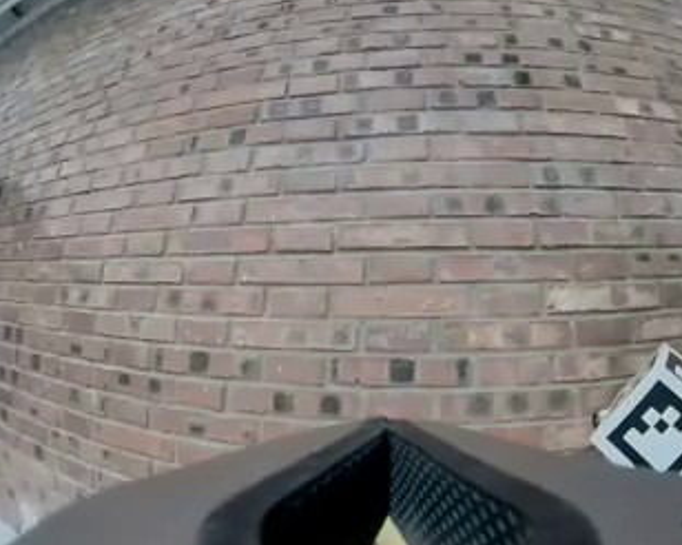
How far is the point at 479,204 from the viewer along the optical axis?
0.566 metres

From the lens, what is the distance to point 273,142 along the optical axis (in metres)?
0.681

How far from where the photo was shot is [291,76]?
711mm

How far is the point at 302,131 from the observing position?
672 mm

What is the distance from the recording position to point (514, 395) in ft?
1.620

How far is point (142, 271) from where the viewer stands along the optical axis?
2.271ft

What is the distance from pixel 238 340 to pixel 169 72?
0.759 meters

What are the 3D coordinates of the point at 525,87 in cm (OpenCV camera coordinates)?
(38.5, -39.8, 58.9)

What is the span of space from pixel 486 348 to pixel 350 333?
23.1 centimetres

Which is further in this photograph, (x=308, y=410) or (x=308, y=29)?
(x=308, y=29)

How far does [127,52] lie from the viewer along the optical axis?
2.911ft

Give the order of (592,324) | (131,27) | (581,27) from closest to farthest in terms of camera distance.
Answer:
1. (592,324)
2. (581,27)
3. (131,27)

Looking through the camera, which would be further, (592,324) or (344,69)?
(344,69)

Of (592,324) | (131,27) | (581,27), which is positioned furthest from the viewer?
(131,27)

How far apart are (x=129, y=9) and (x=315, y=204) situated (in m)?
1.174

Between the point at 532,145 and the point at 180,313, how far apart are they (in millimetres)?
774

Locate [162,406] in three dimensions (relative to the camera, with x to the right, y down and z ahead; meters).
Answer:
(-0.362, 0.268, 0.625)

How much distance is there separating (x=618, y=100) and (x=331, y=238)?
2.310ft

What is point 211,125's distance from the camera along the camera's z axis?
730 mm

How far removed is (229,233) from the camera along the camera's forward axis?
661 millimetres

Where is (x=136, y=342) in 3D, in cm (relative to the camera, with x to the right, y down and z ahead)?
(-43.5, 14.8, 66.4)

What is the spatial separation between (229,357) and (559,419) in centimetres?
59.5

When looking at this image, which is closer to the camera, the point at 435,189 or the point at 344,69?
the point at 435,189
